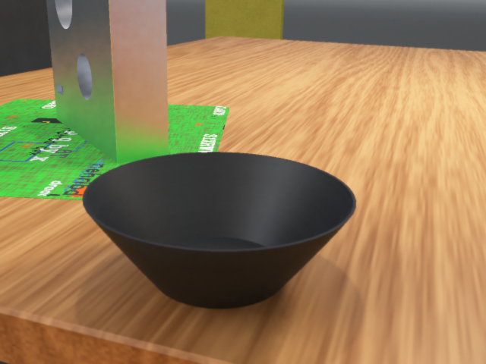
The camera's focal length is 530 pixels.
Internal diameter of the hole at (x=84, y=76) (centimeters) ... 3.9cm
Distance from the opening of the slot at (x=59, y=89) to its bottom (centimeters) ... 0.5cm
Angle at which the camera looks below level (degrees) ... 20 degrees
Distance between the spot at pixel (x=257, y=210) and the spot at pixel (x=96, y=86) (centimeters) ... 20.6cm
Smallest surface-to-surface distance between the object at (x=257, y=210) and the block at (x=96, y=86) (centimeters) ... 12.4cm
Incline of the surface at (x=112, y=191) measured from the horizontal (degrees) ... 57 degrees
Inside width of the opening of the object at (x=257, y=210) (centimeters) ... 12.0cm
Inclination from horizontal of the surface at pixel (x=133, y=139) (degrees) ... 90 degrees
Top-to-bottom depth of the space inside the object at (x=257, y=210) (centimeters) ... 4.0cm
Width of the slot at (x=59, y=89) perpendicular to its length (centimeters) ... 0.8cm
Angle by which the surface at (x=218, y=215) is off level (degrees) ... 55 degrees
